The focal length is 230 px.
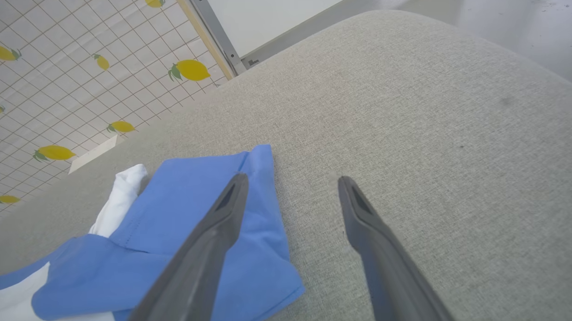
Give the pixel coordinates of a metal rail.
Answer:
(215, 31)

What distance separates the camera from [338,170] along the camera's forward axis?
0.593 feet

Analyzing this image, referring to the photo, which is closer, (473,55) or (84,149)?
(473,55)

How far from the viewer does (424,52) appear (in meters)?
0.234

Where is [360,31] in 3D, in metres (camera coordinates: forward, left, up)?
(0.295, -0.097, 0.169)

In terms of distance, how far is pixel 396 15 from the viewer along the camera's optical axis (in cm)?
29.4

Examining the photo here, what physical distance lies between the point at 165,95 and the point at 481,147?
83.1 centimetres

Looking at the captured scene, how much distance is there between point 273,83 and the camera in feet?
0.926

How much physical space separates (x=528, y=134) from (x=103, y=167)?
0.442m

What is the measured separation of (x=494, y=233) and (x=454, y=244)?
0.077 feet

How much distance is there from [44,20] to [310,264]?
32.39 inches

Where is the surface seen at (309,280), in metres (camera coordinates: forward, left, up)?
(0.144, -0.015, -0.077)

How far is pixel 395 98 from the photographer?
208 millimetres

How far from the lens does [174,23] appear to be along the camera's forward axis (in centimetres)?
62.0

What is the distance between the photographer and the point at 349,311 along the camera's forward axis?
0.424ft

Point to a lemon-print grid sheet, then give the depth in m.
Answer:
[58,64], 0.589 m

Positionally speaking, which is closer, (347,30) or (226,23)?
(347,30)

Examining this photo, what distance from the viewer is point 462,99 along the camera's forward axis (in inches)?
7.35

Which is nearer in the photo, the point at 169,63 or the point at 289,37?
the point at 169,63
